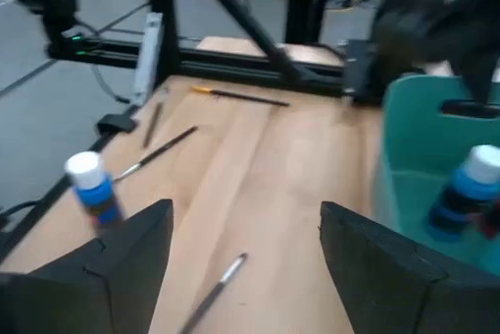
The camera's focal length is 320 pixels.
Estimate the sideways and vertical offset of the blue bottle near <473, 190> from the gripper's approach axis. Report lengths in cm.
The gripper should go 20.1 cm to the right and 6.1 cm down.
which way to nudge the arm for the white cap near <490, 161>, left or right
For the white cap near <490, 161>, it's right.
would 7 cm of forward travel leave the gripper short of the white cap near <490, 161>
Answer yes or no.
yes
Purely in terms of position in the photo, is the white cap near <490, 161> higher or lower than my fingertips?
In the photo, the white cap near <490, 161> appears higher than the fingertips.
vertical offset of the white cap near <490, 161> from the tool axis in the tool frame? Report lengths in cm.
The TCP, moving up or down in the gripper's frame to center on the white cap near <490, 161>, needs to go 3.4 cm down.
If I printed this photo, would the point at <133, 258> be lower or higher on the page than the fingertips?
The point at <133, 258> is lower in the photo.
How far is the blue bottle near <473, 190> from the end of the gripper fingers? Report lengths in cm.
roughly 25.4 cm
